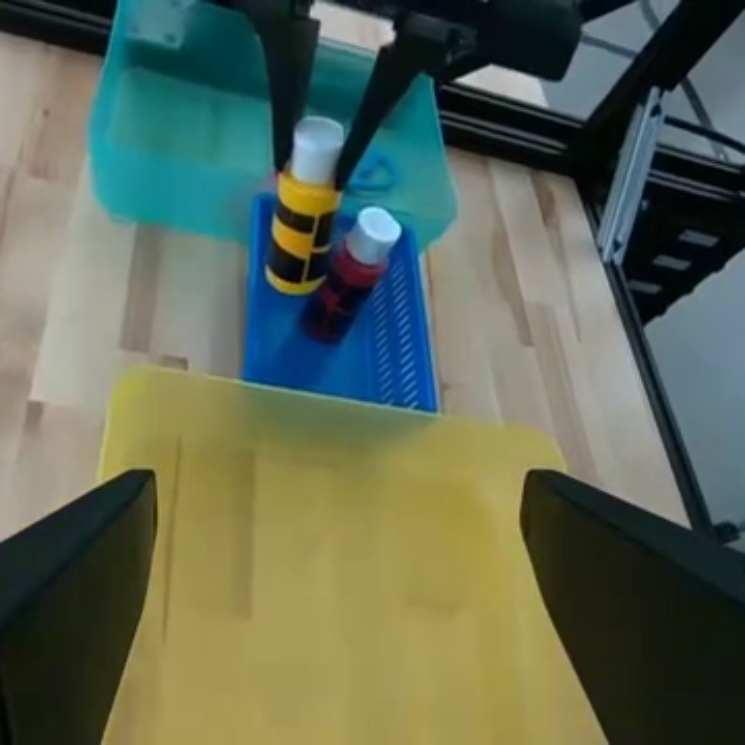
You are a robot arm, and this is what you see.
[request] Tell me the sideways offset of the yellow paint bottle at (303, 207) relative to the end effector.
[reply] Left: 0.001 metres.
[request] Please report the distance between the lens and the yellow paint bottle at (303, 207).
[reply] 0.341 metres.
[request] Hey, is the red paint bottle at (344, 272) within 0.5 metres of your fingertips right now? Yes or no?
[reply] Yes.
